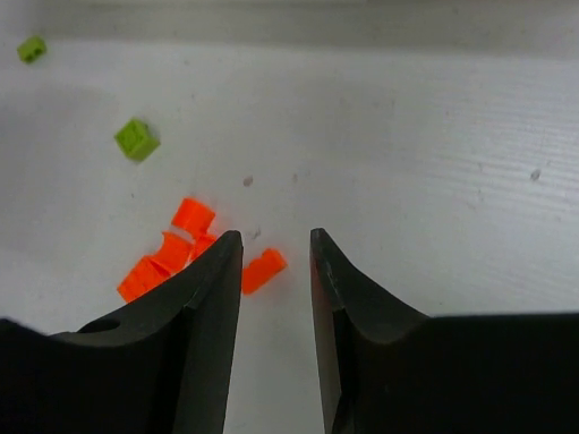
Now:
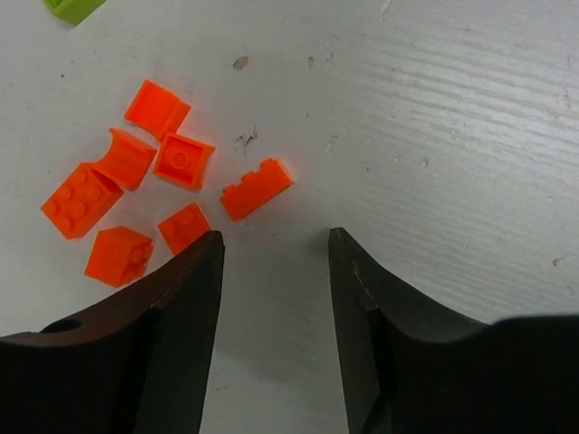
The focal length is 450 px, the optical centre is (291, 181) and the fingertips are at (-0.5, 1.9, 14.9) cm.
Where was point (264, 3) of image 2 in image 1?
[263, 140]
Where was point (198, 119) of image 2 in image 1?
[220, 222]
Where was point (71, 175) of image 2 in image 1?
[137, 265]
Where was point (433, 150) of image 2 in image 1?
[385, 236]
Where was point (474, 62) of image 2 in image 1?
[409, 171]
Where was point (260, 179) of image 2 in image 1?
[262, 264]
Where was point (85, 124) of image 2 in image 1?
[146, 229]
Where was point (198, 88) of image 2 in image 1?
[220, 201]
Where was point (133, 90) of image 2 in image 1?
[177, 204]
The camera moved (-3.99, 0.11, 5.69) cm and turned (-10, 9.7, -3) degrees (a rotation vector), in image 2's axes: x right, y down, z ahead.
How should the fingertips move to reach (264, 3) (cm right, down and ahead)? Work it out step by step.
In image 1: (263, 140)
Lens distortion: small
With the camera's turn undone = (263, 140) rotated by (10, -9.7, 3) degrees = (187, 53)
Parallax in x = 187 - 264 = -77 px
Pixels from centre = 187 - 291 = -104 px
Depth = (focal length × move right - pixels from centre × move ahead) / parallax = (450 × (-3.99) - (-104) × 5.69) / (-77) = (-1795.5 - (-591.76)) / (-77) = -1203.74 / (-77) = 15.6 cm
Right of the camera = (x - centre x) × depth / focal length = (264 - 291) × 15.6 / 450 = -0.9 cm
Down from the camera = (y - centre y) × depth / focal length = (3 - 181) × 15.6 / 450 = -6.2 cm
From the fingertips = (right, down, depth) - fingertips = (-0.9, -6.2, 15.6) - (-0.5, 1.9, 14.9) = (-0.4, -8.1, 0.7) cm
Between the fingers? no
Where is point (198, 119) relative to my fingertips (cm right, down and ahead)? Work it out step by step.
In image 1: (220, 222)
Lens distortion: small
With the camera's turn undone = (220, 222) rotated by (10, -9.7, 3) degrees = (139, 137)
Parallax in x = 139 - 198 = -59 px
Pixels from centre = 139 - 291 = -152 px
Depth = (focal length × move right - pixels from centre × move ahead) / parallax = (450 × (-3.99) - (-152) × 5.69) / (-59) = (-1795.5 - (-864.88)) / (-59) = -930.62 / (-59) = 15.8 cm
Right of the camera = (x - centre x) × depth / focal length = (198 - 291) × 15.8 / 450 = -3.3 cm
Down from the camera = (y - centre y) × depth / focal length = (119 - 181) × 15.8 / 450 = -2.2 cm
From the fingertips = (right, down, depth) - fingertips = (-3.3, -2.2, 15.8) - (-0.5, 1.9, 14.9) = (-2.8, -4.1, 0.9) cm
Between the fingers? no
